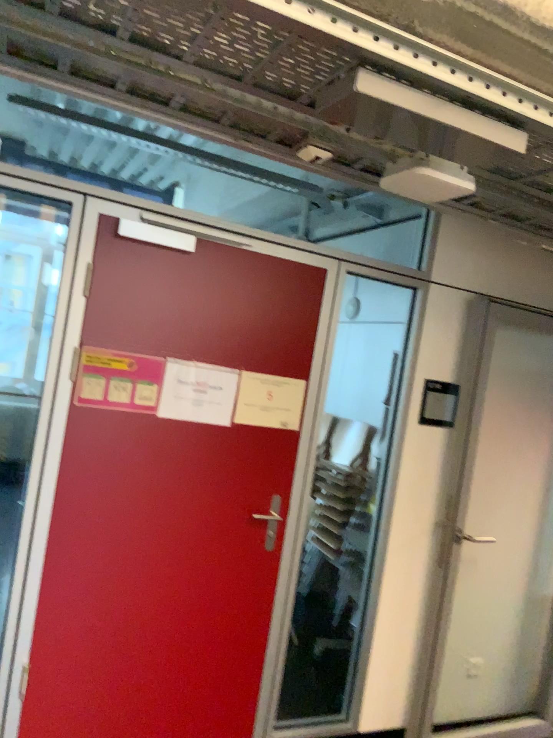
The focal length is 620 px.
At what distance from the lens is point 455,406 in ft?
9.16

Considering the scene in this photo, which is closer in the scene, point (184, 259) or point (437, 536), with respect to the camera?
point (184, 259)

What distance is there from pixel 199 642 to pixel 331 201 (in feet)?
9.33

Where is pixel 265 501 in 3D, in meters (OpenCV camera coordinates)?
(-0.04, 0.57, 2.51)

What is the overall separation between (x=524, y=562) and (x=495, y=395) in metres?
0.88

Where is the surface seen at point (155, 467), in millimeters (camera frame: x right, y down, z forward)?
(-451, 398, 2312)

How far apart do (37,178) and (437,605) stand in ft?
7.86

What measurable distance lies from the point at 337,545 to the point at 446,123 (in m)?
3.55

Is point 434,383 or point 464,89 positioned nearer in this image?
point 464,89

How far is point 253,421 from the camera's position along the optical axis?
2.47 meters

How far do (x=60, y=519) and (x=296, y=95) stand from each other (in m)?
1.61

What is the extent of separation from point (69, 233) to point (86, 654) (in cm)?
152

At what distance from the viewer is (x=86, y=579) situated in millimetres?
2227

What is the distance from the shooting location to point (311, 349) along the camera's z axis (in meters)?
2.55

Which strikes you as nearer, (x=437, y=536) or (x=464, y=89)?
(x=464, y=89)

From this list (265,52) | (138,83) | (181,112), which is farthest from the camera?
(181,112)

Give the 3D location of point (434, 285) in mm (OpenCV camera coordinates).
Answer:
(726, -344, 2801)

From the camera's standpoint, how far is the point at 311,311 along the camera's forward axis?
8.36ft

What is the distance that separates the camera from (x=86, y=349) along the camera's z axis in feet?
7.18

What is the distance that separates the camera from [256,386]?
2461 millimetres

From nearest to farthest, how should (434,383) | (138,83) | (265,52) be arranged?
(265,52) < (138,83) < (434,383)

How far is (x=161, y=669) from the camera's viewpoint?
2.36 m

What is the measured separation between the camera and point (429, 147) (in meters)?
1.48
